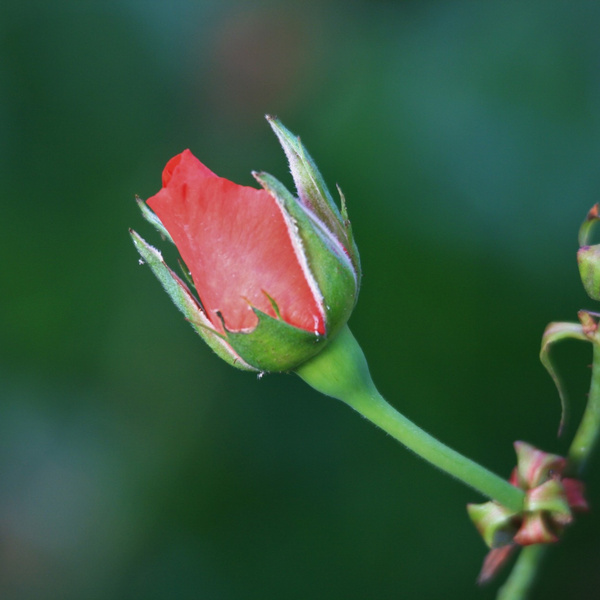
How wide is the green calyx, for grasping purposes? 2.8 centimeters.
How wide is the rose bud, for grasping purposes? 2.7 centimeters.
How wide is the thin stem segment at (370, 403), for grasping purposes? 0.3 centimeters.
How long is the thin stem segment at (370, 403)? 3.8 centimeters.
